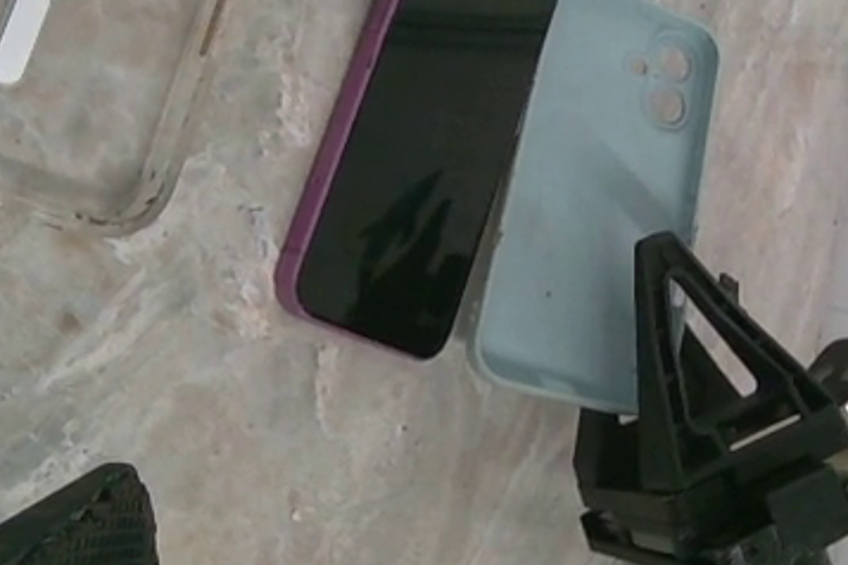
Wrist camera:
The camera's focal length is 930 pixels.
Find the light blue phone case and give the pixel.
(595, 200)
